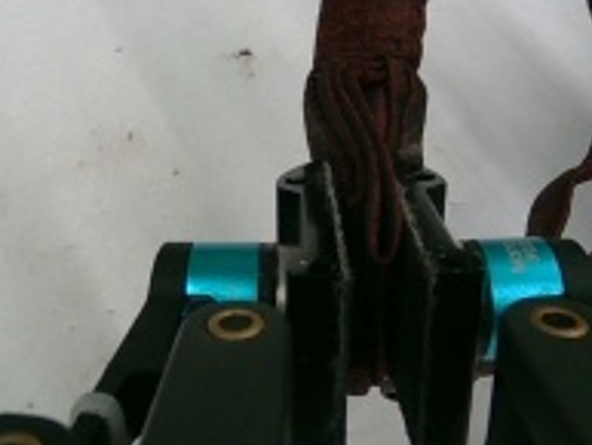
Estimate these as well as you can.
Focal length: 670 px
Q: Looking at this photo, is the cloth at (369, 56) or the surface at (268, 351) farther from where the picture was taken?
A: the cloth at (369, 56)
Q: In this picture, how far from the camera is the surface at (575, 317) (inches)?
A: 2.9 inches
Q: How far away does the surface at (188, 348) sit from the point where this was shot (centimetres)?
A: 6.7 centimetres
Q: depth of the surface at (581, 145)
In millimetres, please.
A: 220 millimetres
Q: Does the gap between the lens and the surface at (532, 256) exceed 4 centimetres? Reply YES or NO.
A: YES
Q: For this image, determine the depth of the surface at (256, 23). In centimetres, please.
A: 23.9 centimetres
